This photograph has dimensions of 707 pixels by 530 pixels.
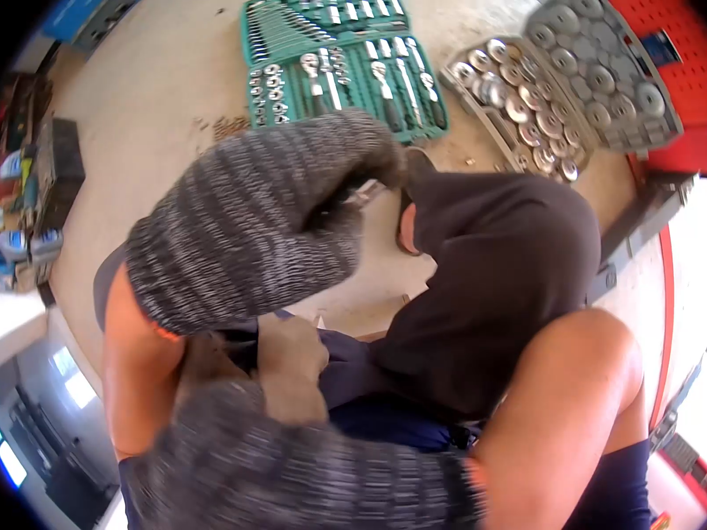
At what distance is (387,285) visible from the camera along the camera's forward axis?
2.318ft

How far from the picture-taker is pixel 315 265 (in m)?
0.12

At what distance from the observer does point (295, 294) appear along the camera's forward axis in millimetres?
120

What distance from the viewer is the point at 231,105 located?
0.61m

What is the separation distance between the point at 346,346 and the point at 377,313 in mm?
340

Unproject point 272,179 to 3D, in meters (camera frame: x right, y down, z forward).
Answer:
(-0.028, -0.030, 0.088)

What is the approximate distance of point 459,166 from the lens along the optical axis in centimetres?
62.2

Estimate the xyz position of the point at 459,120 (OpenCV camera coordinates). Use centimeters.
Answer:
(26.8, -38.0, 59.5)

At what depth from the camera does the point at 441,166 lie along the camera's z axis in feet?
2.07

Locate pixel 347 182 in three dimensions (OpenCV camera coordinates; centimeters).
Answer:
(-0.4, -4.8, 15.4)

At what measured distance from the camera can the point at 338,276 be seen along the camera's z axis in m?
0.13

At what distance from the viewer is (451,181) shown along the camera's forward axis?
15.46 inches

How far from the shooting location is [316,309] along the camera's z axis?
0.71 m
